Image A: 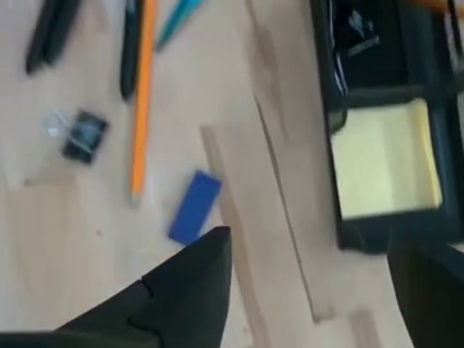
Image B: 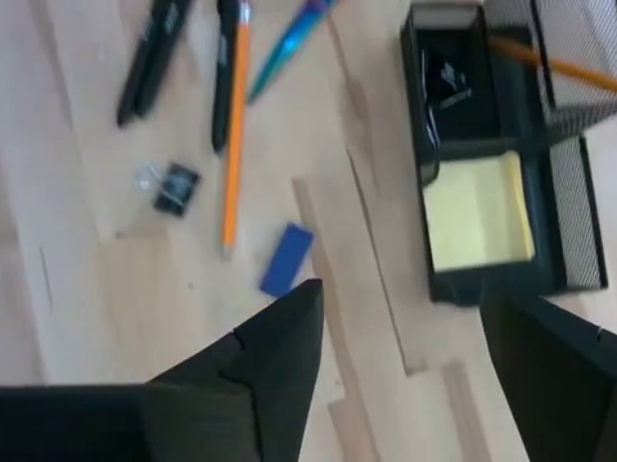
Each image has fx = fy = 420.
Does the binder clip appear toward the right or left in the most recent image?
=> Left
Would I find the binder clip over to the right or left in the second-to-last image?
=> Left
